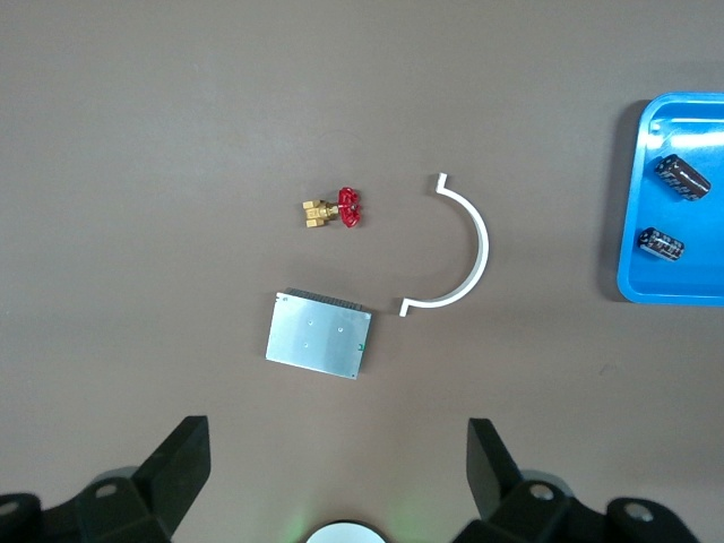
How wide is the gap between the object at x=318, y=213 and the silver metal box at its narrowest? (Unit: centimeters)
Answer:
8.7
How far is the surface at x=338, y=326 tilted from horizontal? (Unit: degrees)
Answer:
1
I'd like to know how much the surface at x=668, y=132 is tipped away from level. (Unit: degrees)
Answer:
1
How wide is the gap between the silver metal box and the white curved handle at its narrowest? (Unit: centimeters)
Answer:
3.9
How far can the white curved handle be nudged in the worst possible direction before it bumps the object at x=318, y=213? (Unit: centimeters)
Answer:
12.1
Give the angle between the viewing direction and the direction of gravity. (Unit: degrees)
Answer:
11
